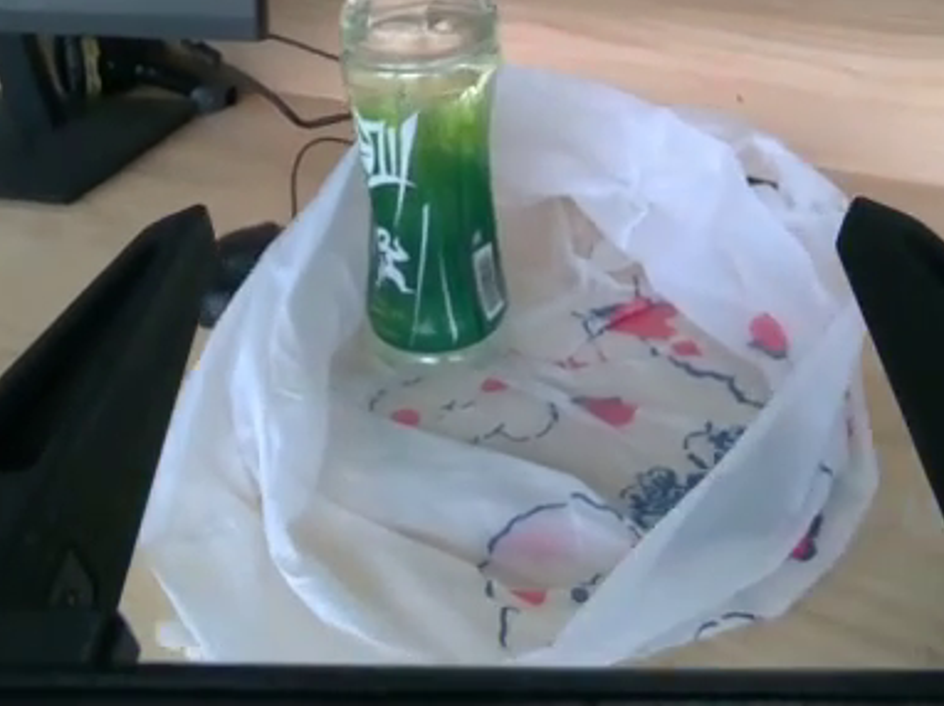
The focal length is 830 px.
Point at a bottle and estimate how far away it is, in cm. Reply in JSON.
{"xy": [426, 139], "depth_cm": 33.3}
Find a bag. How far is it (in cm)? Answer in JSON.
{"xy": [675, 460], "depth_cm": 34.9}
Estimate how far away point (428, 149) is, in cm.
33.7
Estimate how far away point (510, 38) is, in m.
0.64
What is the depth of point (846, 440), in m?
0.32
